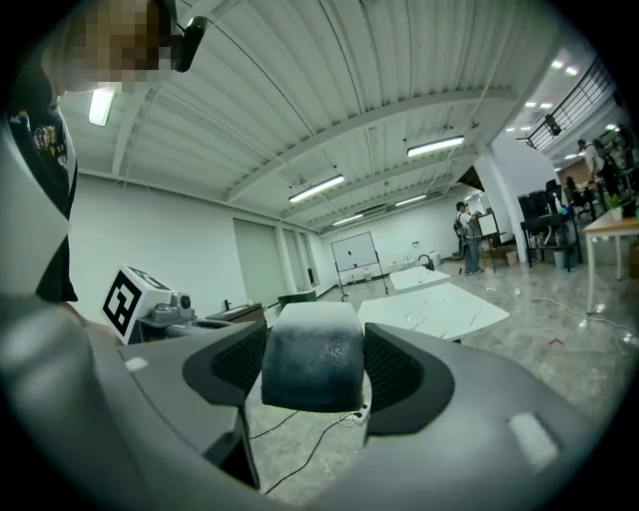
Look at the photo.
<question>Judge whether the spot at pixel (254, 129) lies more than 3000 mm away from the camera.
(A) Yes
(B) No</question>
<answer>(B) No</answer>
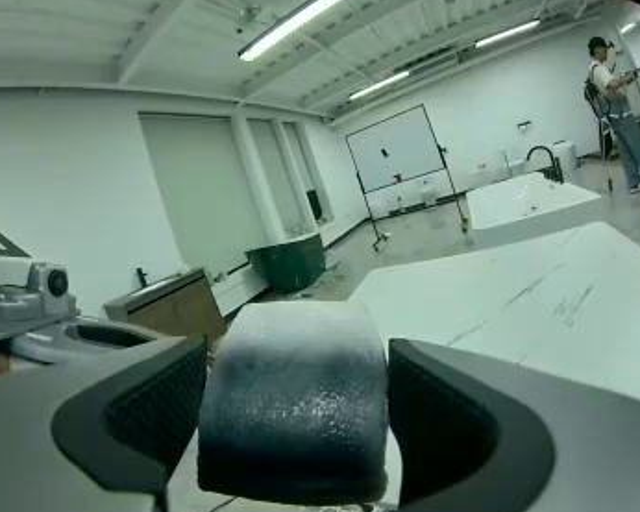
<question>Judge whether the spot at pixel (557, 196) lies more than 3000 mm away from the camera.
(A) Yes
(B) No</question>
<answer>(B) No</answer>
